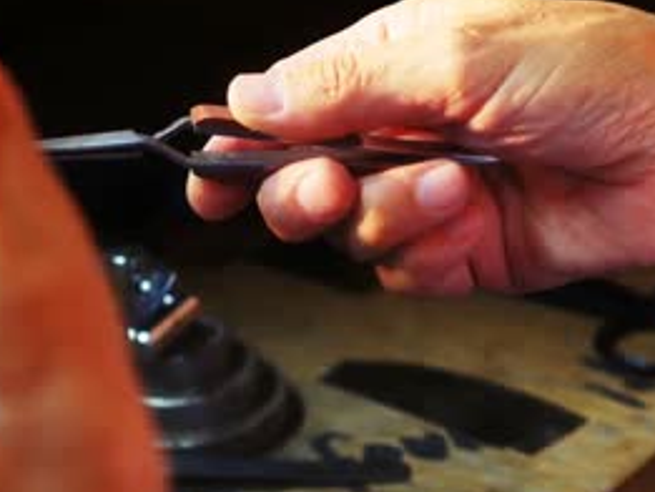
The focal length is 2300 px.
| sensor-to-metal tool at <262, 156> distance | 689 millimeters. |
